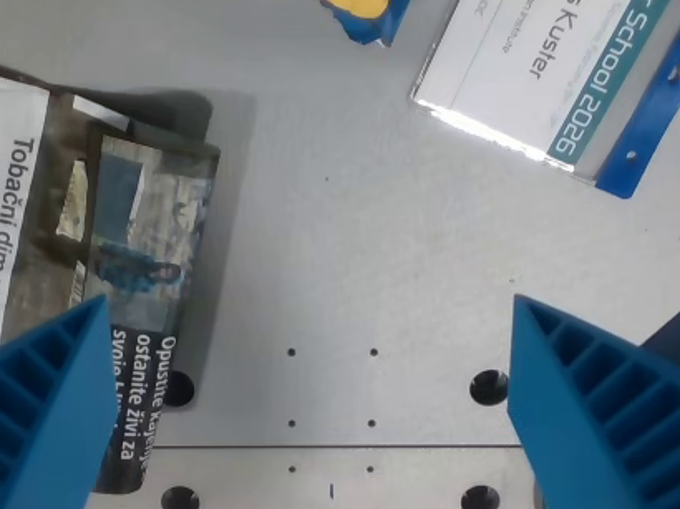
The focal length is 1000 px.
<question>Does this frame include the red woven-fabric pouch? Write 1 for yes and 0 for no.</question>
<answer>0</answer>
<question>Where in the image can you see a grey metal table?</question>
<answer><329, 229></answer>
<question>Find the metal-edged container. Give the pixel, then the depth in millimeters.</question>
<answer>I can't tell, because I don't see any metal-edged container.</answer>
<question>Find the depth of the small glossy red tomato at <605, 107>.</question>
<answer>The camera can't see the small glossy red tomato from here.</answer>
